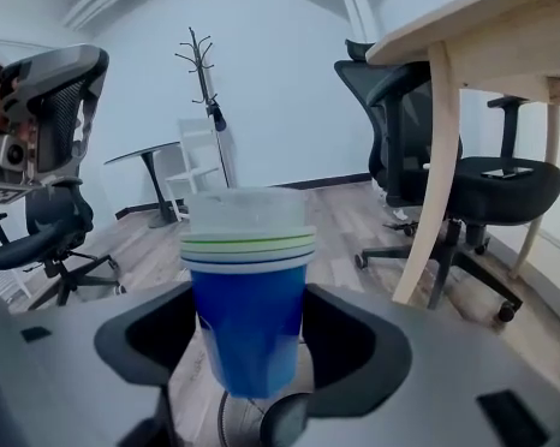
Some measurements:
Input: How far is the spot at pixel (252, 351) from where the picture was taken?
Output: 7.7 centimetres.
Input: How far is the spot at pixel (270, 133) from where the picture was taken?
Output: 157.5 centimetres.
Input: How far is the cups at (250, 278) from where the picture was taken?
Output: 6.5 centimetres.
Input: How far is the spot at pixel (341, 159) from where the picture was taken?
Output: 171.5 centimetres.
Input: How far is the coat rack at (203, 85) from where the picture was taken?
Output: 121.5 centimetres.
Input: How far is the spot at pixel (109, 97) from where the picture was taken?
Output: 122.2 centimetres.
